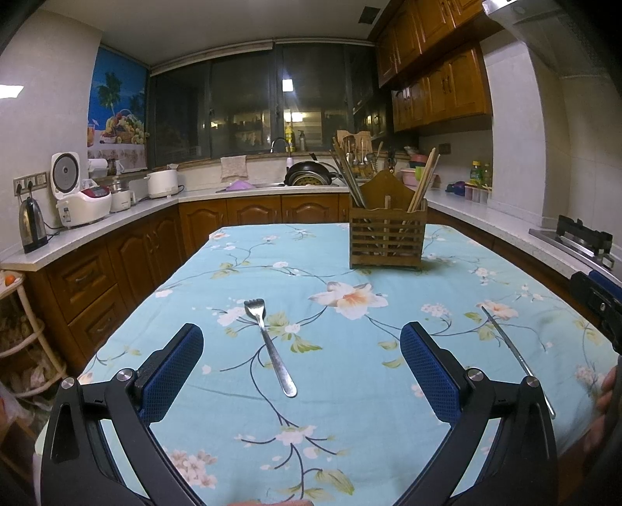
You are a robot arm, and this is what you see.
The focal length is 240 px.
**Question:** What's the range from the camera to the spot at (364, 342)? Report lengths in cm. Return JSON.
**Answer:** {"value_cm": 25.5}

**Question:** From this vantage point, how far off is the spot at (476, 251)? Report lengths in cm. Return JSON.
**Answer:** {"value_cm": 49.4}

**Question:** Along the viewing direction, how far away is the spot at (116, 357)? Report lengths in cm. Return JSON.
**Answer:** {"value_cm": 20.8}

